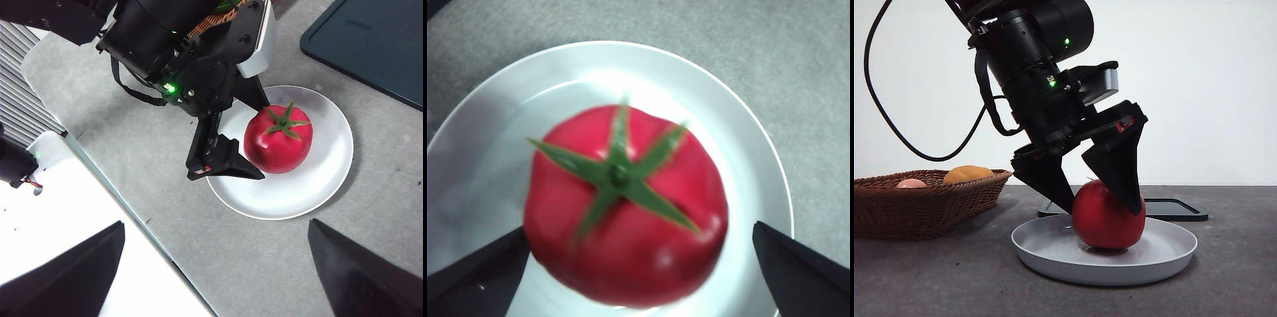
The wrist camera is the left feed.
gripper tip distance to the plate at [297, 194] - 25.1 centimetres.
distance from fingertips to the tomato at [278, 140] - 19.7 centimetres.
